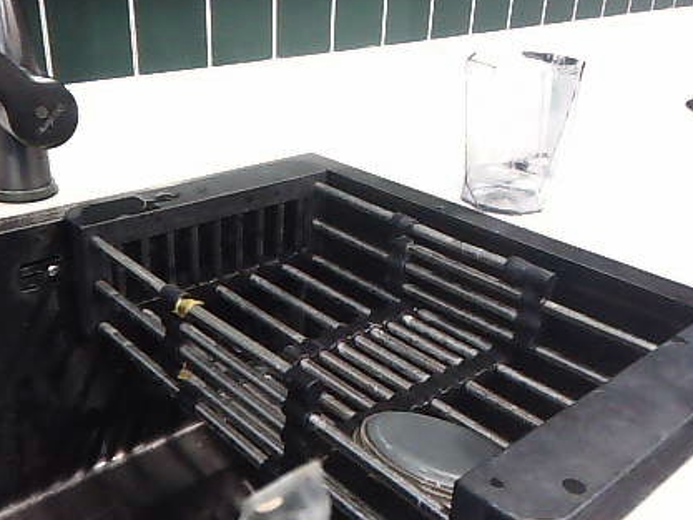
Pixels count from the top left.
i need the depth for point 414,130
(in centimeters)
75.2
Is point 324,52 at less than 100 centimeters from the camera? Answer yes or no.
Yes.
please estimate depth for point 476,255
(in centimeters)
49.8
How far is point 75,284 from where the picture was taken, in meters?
0.493
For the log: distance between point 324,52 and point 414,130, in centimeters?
13.1
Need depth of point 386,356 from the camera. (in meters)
0.483
